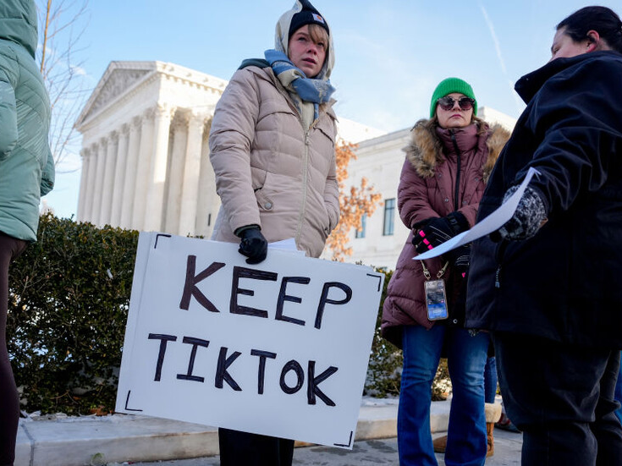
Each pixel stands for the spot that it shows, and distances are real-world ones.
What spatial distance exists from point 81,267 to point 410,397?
2246 mm

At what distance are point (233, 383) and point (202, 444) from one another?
4.87 feet

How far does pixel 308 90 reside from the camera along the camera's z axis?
2438mm

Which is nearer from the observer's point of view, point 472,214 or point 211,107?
point 472,214

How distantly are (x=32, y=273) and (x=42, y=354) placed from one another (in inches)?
21.0

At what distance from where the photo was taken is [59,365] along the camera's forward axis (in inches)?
146

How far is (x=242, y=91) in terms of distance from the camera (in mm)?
2367

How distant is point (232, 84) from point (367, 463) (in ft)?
7.81

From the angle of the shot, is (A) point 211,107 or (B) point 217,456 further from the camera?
(A) point 211,107

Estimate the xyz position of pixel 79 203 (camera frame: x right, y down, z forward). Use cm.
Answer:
(-2243, -287, 5627)

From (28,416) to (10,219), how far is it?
1792 millimetres

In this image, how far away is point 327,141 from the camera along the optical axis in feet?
8.51

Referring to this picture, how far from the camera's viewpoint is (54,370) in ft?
12.1

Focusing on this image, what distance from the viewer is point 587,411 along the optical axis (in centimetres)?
175

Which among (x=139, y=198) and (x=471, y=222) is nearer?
(x=471, y=222)

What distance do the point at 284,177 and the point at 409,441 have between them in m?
1.49

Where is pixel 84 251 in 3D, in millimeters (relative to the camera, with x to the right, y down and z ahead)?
(-1487, 122, 3814)

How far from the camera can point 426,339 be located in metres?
3.01

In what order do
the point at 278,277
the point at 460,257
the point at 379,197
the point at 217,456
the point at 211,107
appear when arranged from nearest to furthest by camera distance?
1. the point at 278,277
2. the point at 460,257
3. the point at 217,456
4. the point at 379,197
5. the point at 211,107

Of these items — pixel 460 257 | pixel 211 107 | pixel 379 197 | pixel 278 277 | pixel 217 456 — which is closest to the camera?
pixel 278 277

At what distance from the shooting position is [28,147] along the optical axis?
2504mm

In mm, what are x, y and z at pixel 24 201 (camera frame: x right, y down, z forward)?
(-1197, -131, 2436)

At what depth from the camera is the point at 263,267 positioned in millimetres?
2222
